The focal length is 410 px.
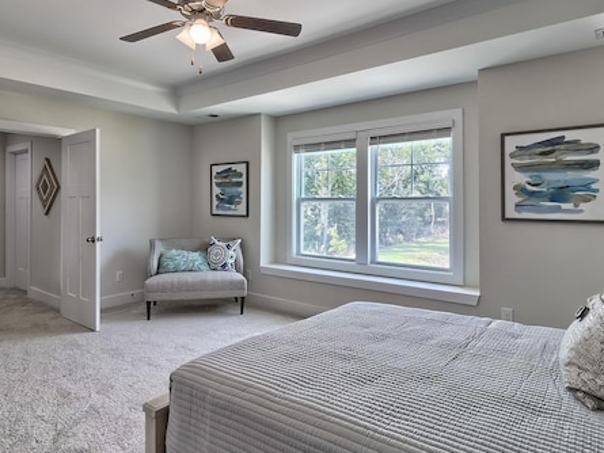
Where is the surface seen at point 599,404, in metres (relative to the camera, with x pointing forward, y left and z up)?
(1.30, -0.87, -0.52)

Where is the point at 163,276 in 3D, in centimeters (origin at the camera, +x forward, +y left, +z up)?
(436, 151, -53)

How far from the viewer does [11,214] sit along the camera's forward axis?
5.65 metres

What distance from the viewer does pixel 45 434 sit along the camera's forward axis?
7.09 ft

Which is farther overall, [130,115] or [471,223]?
[130,115]

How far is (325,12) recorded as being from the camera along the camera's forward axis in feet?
9.57

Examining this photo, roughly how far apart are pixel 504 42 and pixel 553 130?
0.77 m

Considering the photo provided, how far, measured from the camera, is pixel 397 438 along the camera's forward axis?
1124mm

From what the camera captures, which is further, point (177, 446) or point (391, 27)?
point (391, 27)

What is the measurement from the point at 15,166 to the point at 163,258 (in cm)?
302

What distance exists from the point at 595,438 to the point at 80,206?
432cm

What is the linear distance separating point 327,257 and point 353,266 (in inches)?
15.1

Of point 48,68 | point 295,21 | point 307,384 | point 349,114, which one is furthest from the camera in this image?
point 349,114

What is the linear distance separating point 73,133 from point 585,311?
4.55 metres

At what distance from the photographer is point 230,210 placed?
5205mm

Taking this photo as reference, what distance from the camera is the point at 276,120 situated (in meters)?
5.04

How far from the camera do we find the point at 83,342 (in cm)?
356

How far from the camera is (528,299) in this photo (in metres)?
3.29

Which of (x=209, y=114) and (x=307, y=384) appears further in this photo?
(x=209, y=114)

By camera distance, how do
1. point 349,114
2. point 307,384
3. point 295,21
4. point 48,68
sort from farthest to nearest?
point 349,114, point 48,68, point 295,21, point 307,384

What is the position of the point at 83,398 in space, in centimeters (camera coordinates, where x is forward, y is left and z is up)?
(257, 140, -109)

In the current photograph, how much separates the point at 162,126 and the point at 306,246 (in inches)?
97.3

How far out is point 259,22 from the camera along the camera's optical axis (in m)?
2.32
